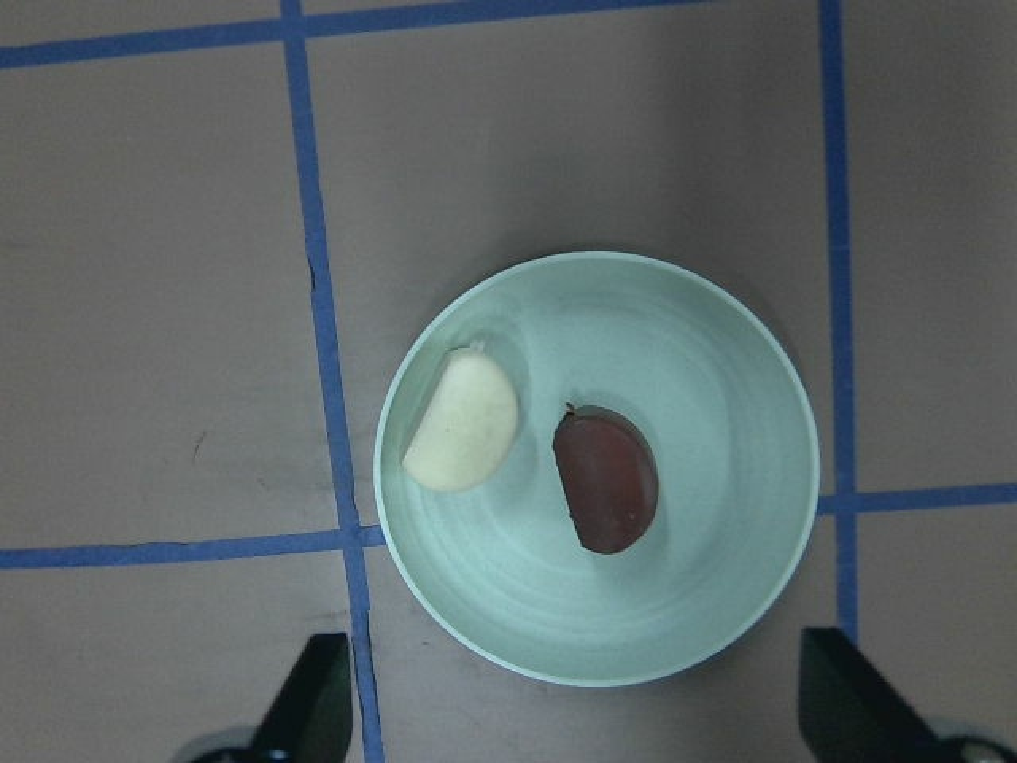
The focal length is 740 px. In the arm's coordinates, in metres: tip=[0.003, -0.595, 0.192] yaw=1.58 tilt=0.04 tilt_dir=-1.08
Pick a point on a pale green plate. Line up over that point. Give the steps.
Pale green plate: at (630, 334)
Going straight down, the gripper lands at: (556, 469)
Gap right in the picture ≈ 0.035 m
Gap up in the picture ≈ 0.057 m
Picture right, in the arm's axes = (cos(yaw), sin(yaw)) = (cos(1.58), sin(1.58)) = (-0.009, 1.000)
Picture up, in the arm's axes = (-sin(yaw), cos(yaw)) = (-1.000, -0.009)
Move = gap right × picture right + gap up × picture up = 0.035 × (-0.009, 1.000) + 0.057 × (-1.000, -0.009) = (-0.057, 0.034) m
New position = tip + move = (0.003, -0.595) + (-0.057, 0.034) = (-0.054, -0.561) m
Length of the move = √((-0.057)² + 0.034²) = 0.066 m
Lined up before the move (within 0.02 m)? 0.066 ≥ 0.02, so no
